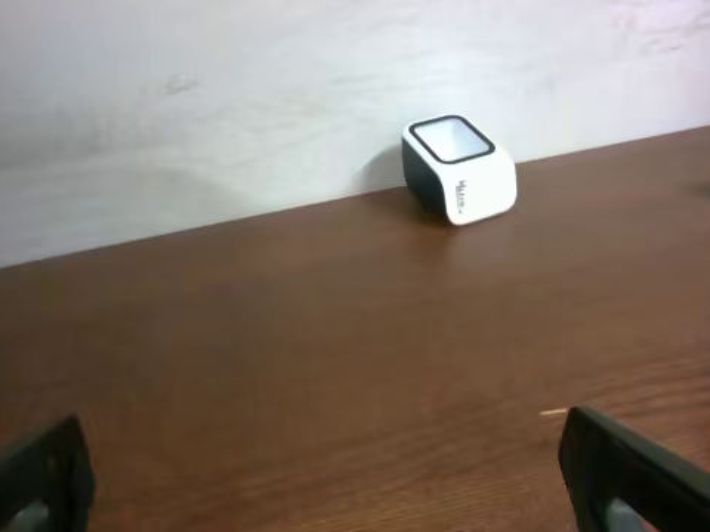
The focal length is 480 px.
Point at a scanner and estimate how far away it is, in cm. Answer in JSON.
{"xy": [459, 167], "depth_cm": 50.4}
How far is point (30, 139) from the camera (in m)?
0.558
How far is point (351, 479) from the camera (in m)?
0.278
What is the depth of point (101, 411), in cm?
35.7
